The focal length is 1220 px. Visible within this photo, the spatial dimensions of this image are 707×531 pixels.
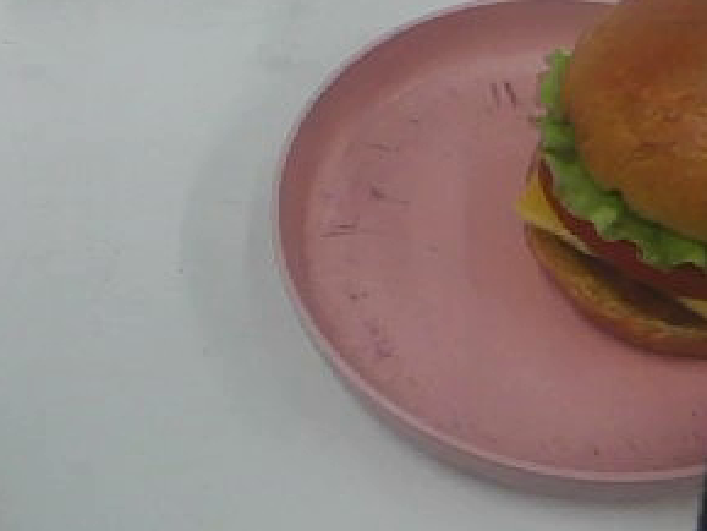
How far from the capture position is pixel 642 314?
1.288 feet

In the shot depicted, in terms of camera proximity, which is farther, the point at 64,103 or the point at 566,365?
the point at 64,103

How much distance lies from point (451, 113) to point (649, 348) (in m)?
0.126

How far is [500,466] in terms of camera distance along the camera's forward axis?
14.38 inches

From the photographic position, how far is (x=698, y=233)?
36.2 centimetres

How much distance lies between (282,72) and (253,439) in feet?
0.552

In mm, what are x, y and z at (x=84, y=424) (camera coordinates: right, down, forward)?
(-87, 51, 397)

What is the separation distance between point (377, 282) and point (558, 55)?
0.327ft

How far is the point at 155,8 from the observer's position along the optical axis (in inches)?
20.39

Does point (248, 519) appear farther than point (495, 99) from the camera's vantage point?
No

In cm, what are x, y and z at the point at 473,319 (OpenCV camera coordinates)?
(4.1, 1.8, 41.8)

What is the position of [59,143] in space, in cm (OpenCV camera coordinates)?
(-11.4, -4.8, 47.1)

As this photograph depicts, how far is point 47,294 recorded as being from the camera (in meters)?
0.427

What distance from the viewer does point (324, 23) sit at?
1.684ft

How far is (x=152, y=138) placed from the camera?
18.61 inches

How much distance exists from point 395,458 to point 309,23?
20.7 cm

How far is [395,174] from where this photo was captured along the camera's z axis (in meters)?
0.456

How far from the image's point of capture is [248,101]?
1.590 feet

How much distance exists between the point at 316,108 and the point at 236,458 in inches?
5.18

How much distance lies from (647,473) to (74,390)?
0.184 m

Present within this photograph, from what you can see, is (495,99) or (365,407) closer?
(365,407)
